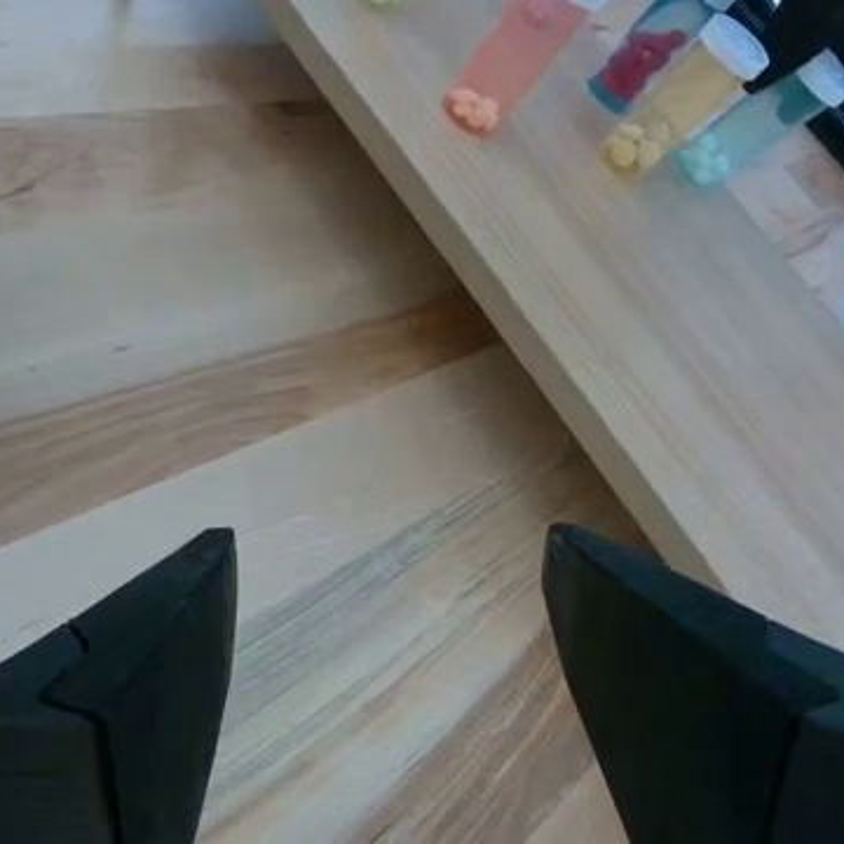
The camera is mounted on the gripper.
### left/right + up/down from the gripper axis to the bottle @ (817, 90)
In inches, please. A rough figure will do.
Go 7 inches to the right and 3 inches up.

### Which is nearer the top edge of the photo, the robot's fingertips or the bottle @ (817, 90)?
The bottle @ (817, 90) is nearer the top of the photo than the robot's fingertips.

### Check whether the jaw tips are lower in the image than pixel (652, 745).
No.

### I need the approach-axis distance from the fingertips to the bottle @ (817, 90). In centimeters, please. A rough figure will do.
22 centimeters.

